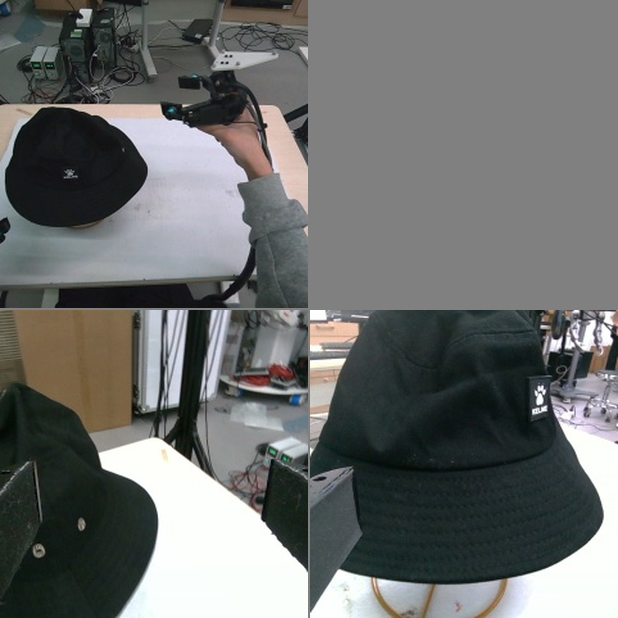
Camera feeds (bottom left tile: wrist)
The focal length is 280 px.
depth to the hat located at column 62, row 522 = 206 mm.
depth reading for pixel column 286, row 385 = 2756 mm.
lens-to-pixel column 189, row 563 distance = 450 mm.
direct distance the hat located at column 62, row 522–pixel column 189, row 563 = 296 mm.
depth to pixel column 303, row 529 = 83 mm.
